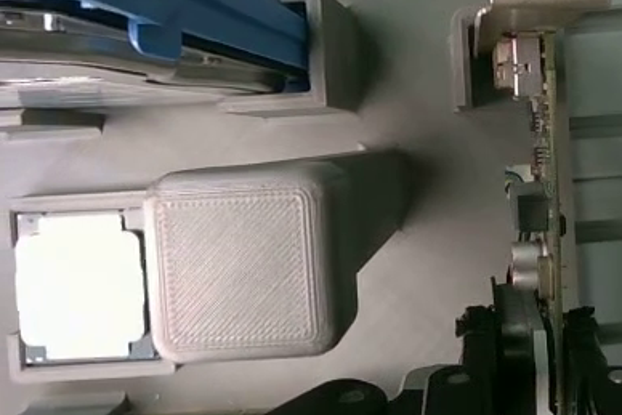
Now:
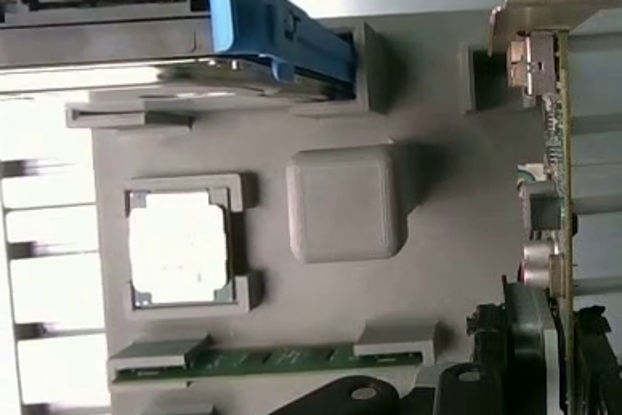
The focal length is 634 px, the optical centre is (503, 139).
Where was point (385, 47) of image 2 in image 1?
[356, 23]
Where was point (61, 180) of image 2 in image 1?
out of view
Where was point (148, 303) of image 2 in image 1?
[42, 360]
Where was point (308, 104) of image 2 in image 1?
[244, 98]
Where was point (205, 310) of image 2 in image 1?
[118, 368]
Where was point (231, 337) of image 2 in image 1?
[156, 400]
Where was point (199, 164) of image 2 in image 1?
[113, 177]
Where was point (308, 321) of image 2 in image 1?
[256, 379]
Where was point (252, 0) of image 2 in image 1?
out of view
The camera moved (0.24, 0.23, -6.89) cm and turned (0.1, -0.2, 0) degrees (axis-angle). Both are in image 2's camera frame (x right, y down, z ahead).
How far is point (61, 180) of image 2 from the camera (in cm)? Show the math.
Match in image 1: out of view, so can't triangulate
Depth by eye: about 30.6 cm
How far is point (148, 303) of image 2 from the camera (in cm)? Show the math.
Match in image 1: (42, 360)
Lens distortion: too large to triangulate
Depth by eye: about 28.7 cm
